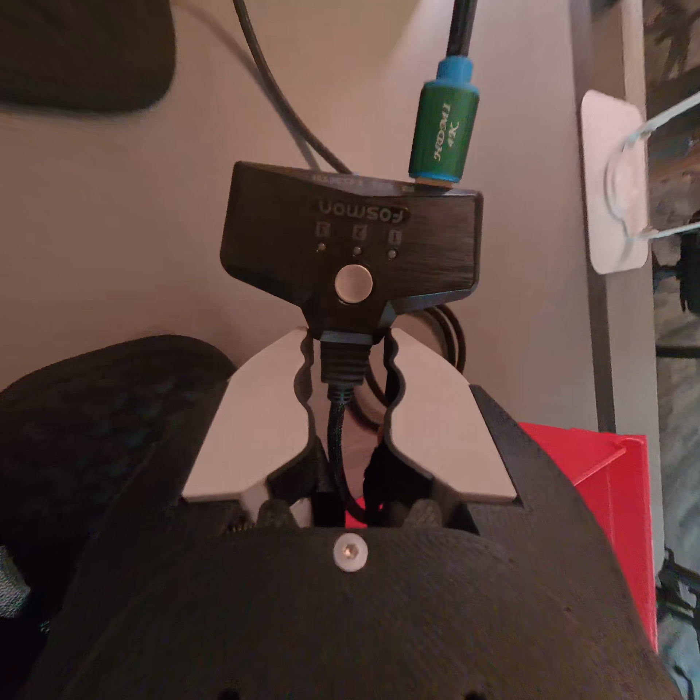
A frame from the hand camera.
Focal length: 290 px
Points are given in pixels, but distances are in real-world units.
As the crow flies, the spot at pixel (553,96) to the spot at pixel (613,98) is 5.7 inches.
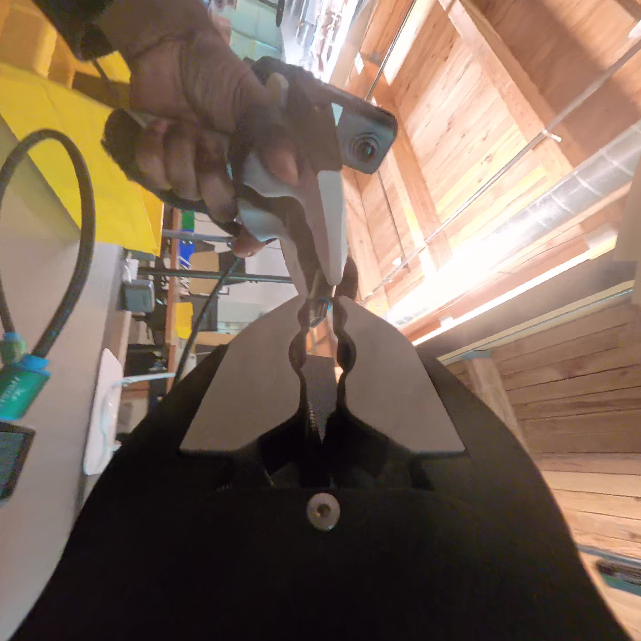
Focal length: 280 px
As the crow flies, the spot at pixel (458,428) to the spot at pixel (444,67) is 180.5 inches.
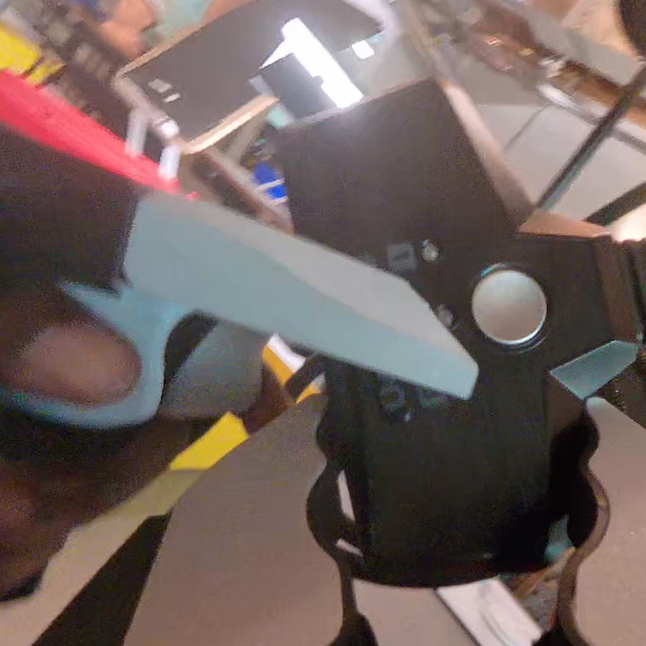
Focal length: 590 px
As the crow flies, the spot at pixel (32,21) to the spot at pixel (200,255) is 204.1 inches.
